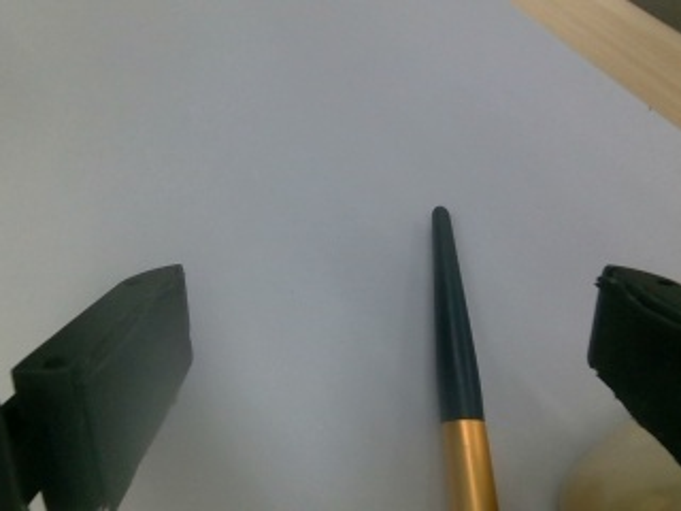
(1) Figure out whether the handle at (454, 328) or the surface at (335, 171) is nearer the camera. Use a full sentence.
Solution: Measured from the camera, the closer of the surface at (335, 171) and the handle at (454, 328) is the handle at (454, 328).
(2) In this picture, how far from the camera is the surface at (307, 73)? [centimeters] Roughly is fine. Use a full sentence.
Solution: The estimated depth of the surface at (307, 73) from the camera is 27 centimeters.
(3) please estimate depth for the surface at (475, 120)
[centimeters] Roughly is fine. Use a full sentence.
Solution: From where the picture was taken, the surface at (475, 120) is about 26 centimeters away.
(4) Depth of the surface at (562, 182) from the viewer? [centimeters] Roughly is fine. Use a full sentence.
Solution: Measured from the camera, the surface at (562, 182) is 24 centimeters away.
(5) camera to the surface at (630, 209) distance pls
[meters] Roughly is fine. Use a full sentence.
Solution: From the lens, the surface at (630, 209) is about 0.23 meters away.
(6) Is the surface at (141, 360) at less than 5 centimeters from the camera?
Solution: No
